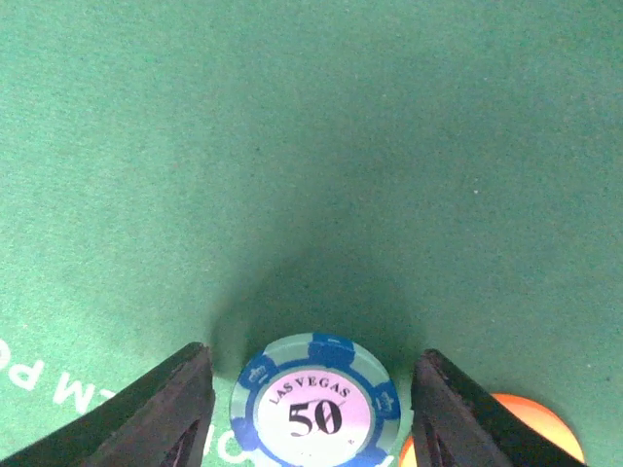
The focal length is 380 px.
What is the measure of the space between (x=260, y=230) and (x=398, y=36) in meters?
0.052

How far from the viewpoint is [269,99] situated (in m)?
0.083

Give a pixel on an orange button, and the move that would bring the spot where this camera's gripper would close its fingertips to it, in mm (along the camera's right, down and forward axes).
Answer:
(547,423), offset (60, 15, 2)

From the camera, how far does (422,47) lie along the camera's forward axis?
0.079 m

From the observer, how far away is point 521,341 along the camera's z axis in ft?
0.310

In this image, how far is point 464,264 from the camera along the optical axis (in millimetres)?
90

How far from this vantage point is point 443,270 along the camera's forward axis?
91 mm

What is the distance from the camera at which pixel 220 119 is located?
8.5 centimetres

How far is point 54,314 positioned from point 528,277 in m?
0.120

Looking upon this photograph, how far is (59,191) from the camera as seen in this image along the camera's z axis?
9.1 cm

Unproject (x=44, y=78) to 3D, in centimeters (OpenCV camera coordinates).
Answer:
(-6.0, -3.4, 8.4)

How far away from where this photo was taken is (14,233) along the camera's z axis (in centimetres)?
9.4

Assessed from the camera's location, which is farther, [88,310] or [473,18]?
[88,310]

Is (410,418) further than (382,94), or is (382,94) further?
(410,418)

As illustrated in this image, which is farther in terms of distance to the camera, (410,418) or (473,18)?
(410,418)

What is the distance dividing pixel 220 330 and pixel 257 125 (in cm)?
5.2

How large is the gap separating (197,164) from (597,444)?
12.6cm

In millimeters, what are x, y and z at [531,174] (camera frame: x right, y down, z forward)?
(49, -13, 84)
